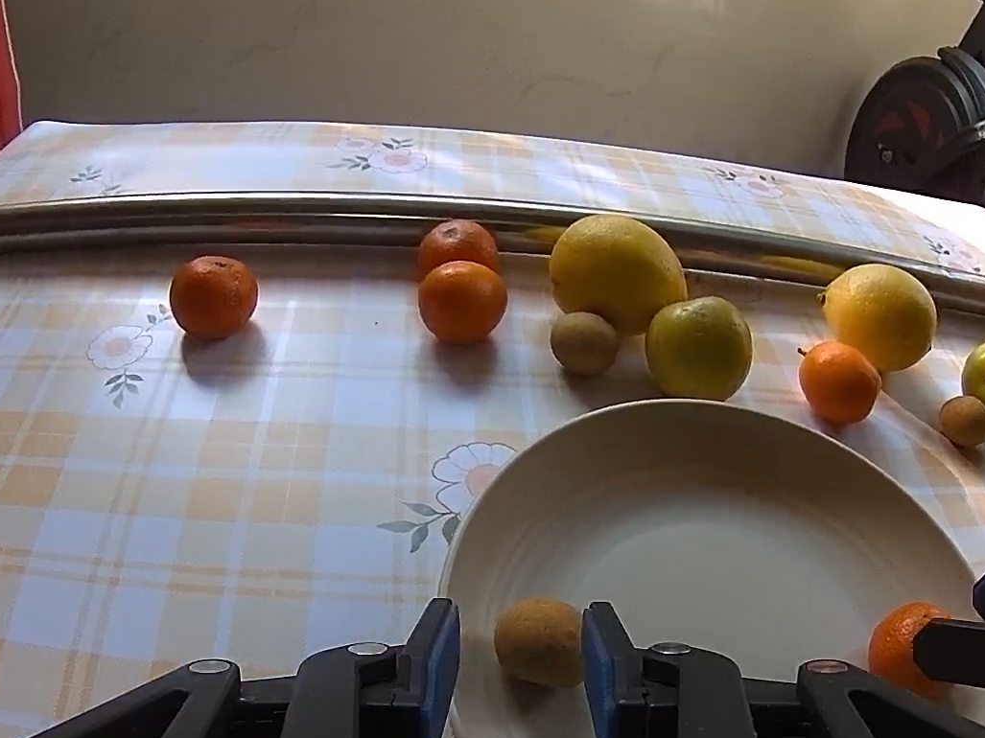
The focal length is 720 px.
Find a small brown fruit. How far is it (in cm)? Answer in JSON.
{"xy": [537, 640], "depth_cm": 19.2}
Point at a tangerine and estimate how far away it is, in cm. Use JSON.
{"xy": [462, 299], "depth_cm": 29.7}
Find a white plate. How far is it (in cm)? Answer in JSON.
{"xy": [729, 528], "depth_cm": 26.0}
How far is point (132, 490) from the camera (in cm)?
23.7
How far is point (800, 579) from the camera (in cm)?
24.8
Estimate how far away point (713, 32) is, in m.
1.285
